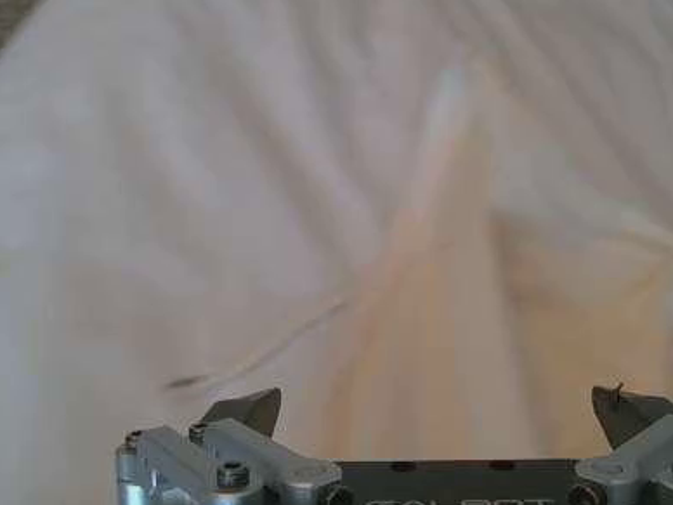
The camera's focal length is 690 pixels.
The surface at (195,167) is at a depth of 14 in.
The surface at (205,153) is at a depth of 15 in.
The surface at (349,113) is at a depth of 16 in.
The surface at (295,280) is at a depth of 13 in.
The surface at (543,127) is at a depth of 17 in.
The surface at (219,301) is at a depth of 13 in.
